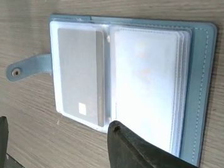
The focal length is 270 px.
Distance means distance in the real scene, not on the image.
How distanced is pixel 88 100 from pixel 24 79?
0.432 feet

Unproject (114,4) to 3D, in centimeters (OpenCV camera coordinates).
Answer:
(0.0, -6.1, 21.2)

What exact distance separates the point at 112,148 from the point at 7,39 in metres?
0.262

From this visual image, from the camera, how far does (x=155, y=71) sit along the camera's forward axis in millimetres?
192

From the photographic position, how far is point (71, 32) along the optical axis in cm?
23.7

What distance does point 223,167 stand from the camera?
18.9cm

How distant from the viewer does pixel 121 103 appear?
22.1 centimetres

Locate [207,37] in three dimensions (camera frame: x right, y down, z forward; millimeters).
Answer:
(54, -27, 171)

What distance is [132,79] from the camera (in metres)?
0.208

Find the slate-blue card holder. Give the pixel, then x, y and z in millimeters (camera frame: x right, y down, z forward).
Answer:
(131, 84), at (13, 0, 210)

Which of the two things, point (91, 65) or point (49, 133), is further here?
point (49, 133)

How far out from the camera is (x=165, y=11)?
187mm

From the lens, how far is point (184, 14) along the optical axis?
179 millimetres

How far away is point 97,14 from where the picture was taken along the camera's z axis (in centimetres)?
22.6

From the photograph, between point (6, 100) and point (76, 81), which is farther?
point (6, 100)

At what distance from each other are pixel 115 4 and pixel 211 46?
0.259ft

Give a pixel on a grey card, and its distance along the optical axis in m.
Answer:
[79, 74], 0.243 m

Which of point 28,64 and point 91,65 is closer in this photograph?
point 91,65

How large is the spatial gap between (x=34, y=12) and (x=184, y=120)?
19.0 cm
